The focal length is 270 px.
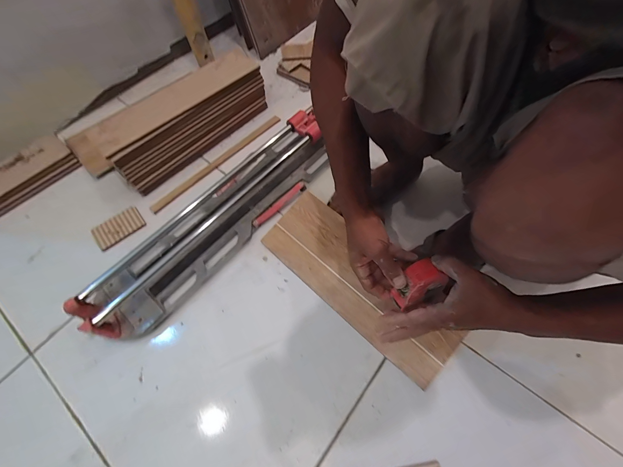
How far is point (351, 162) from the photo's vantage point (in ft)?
1.302

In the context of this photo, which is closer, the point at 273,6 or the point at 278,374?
the point at 278,374

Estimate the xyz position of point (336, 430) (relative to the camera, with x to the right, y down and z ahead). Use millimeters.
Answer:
(40, 309, 428)

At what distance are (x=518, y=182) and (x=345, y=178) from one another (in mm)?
244

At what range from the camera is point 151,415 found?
44.9 cm

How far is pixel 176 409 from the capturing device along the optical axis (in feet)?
1.477

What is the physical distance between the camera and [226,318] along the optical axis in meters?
0.514

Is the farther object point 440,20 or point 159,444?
point 159,444

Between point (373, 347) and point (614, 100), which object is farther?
point (373, 347)

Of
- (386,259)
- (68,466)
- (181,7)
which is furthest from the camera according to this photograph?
(181,7)

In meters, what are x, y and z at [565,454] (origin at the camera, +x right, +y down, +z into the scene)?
(0.378, 0.330, 0.407)

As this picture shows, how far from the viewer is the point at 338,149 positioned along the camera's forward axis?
39.2cm

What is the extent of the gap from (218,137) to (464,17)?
62.6cm

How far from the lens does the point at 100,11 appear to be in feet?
2.260

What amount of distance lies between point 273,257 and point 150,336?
0.858ft

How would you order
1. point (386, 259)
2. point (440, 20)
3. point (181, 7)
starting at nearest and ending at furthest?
point (440, 20)
point (386, 259)
point (181, 7)

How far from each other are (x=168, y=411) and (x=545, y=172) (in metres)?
0.575

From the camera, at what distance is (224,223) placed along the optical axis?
1.902ft

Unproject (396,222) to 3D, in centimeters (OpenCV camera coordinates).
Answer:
(18.9, -2.4, 60.5)

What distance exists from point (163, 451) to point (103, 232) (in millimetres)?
439

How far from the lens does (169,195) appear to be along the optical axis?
63.4 cm

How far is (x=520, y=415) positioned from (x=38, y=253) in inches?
37.10

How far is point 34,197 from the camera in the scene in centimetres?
64.1
